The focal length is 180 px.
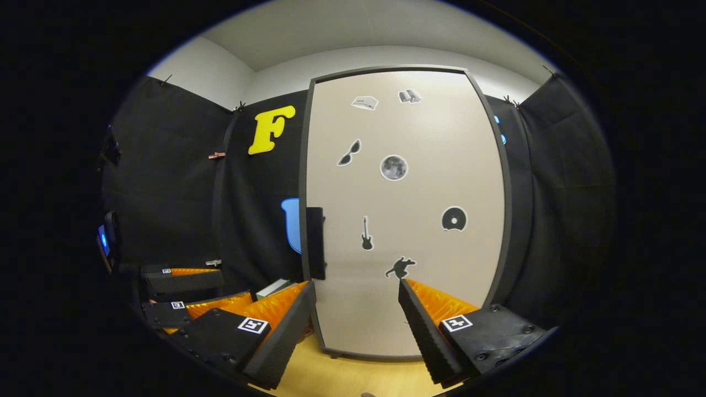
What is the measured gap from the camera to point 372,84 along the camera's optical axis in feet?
0.93

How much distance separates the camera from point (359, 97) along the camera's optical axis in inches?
11.39

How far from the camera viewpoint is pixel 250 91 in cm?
93.2

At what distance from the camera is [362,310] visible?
0.905 feet

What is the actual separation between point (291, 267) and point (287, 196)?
366 mm

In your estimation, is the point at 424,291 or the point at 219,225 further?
the point at 219,225

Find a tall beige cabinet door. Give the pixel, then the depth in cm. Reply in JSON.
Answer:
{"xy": [403, 220], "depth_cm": 26.2}

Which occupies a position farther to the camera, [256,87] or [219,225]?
[256,87]

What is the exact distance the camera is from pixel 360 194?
11.17 inches

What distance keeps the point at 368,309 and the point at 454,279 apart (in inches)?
6.58

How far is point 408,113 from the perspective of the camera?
26.0 centimetres

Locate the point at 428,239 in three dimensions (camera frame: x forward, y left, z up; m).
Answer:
(0.249, -0.113, -0.063)

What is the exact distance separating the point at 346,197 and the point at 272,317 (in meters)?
0.23

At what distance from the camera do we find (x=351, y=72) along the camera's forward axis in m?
0.30

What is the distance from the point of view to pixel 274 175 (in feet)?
2.46

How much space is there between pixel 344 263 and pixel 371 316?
136 millimetres

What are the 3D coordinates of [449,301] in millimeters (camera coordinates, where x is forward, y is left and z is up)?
(87, -63, -74)

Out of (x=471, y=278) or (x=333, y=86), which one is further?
(x=333, y=86)

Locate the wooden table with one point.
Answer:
(353, 375)
